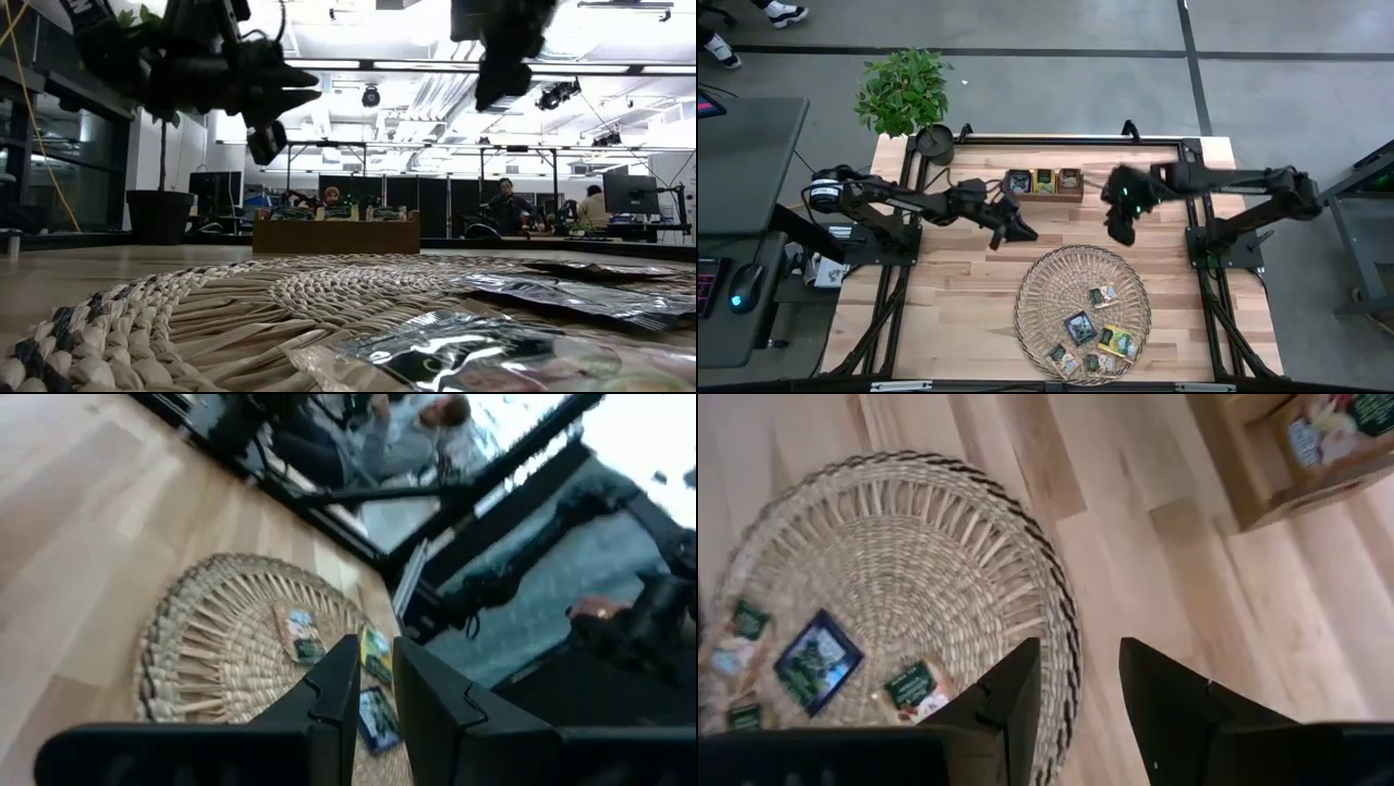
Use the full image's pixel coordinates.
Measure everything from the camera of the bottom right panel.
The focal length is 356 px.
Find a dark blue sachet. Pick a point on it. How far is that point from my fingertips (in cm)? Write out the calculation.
Where the fingertips would meet: pixel (1086, 652), depth ~ 10.9 cm
Dark blue sachet: pixel (817, 661), depth ~ 31.5 cm
Ahead = object depth - fingertip depth = 31.5 - 10.9 = 20.6 cm
Right of the fingertips ~ -22.0 cm
Down from the fingertips ~ 4.3 cm
Distance = sqrt(ahead**2 + right**2 + down**2) = sqrt(20.6**2 + (-22.0)**2 + 4.3**2) = 30.4 cm
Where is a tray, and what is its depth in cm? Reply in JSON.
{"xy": [1062, 612], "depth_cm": 28.3}
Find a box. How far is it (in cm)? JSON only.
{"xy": [1307, 460], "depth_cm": 24.2}
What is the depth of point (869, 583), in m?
0.321
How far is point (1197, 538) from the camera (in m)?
0.275
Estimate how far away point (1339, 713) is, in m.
0.243
